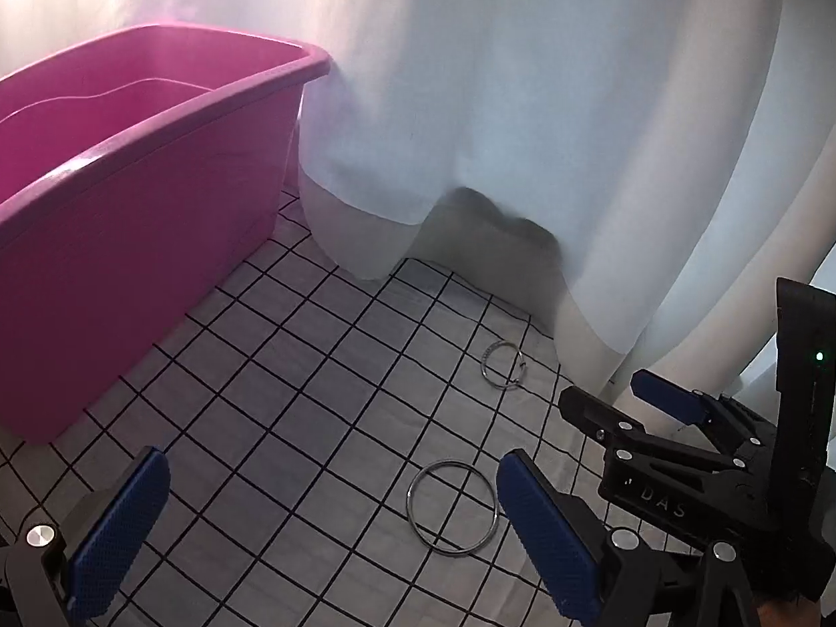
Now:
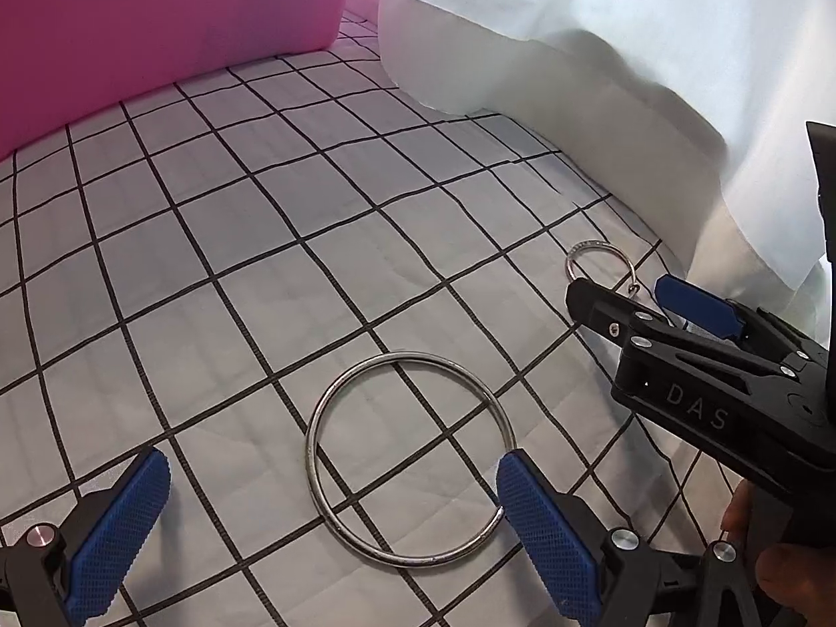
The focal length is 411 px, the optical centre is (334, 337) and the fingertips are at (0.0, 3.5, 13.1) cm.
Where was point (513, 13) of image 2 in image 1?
[417, 208]
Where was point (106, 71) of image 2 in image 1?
[131, 314]
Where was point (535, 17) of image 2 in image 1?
[434, 206]
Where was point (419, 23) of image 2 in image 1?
[352, 222]
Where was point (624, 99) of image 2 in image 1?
[495, 232]
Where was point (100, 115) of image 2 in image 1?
[143, 360]
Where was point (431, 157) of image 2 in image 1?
[385, 327]
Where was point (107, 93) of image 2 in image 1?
[141, 338]
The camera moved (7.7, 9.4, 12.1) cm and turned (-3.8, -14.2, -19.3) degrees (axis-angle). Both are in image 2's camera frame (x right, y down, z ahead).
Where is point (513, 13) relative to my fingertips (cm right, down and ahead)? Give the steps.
Same point in image 1: (417, 208)
Lens distortion: too large to triangulate
Depth by eye ≈ 15.1 cm
Right of the camera ≈ 9.5 cm
Down from the camera ≈ -17.2 cm
Offset = (right, down, depth) - fingertips = (9.5, -17.2, 15.1) - (0.0, 3.5, 13.1) = (9.5, -20.7, 2.0) cm
Between the fingers? no
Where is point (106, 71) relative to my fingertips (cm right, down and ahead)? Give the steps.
Same point in image 1: (131, 314)
Lens distortion: too large to triangulate
Depth by eye ≈ 17.0 cm
Right of the camera ≈ -13.0 cm
Down from the camera ≈ -15.1 cm
Offset = (right, down, depth) - fingertips = (-13.0, -15.1, 17.0) - (0.0, 3.5, 13.1) = (-13.0, -18.6, 3.9) cm
Between the fingers? no
